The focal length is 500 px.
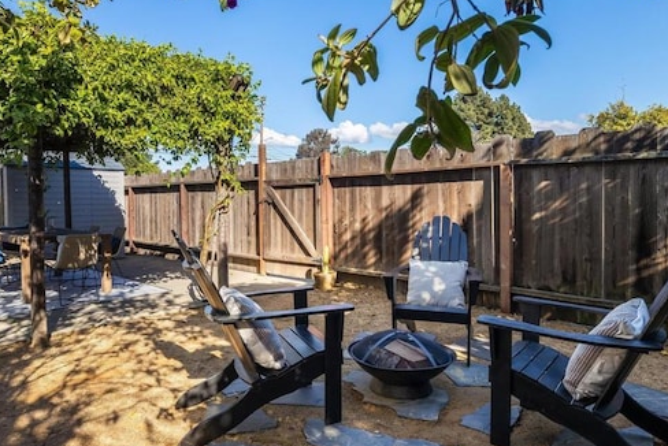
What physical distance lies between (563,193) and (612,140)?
60 cm

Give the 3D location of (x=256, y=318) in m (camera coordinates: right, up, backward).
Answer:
(-0.38, -0.46, -2.40)

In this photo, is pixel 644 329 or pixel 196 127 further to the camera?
pixel 196 127

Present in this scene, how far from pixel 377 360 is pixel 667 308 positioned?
4.88ft

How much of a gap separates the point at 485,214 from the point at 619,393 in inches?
119

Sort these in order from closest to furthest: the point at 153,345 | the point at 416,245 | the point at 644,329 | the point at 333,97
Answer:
the point at 333,97, the point at 644,329, the point at 153,345, the point at 416,245

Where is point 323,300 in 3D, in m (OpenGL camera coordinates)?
(-0.13, -0.91, -5.91)

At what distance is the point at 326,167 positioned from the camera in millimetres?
6608

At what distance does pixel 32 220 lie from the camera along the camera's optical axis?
4096mm

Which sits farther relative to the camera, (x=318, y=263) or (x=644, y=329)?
(x=318, y=263)

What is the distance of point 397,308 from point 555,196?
6.67 ft

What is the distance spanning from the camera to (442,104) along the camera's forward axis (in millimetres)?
693

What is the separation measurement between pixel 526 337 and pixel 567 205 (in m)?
2.05

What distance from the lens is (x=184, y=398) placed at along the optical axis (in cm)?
284

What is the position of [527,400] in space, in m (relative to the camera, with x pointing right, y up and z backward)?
(0.89, -0.81, -2.36)

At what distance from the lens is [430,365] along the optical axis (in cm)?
294

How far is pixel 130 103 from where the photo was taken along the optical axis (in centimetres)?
435

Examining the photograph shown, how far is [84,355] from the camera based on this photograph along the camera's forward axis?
12.4 ft

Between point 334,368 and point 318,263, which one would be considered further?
point 318,263

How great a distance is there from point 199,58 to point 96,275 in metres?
4.11

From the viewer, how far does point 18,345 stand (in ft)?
13.1

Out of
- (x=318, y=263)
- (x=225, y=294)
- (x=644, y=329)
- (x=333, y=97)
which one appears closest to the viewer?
(x=333, y=97)

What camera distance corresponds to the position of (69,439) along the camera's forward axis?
247 cm
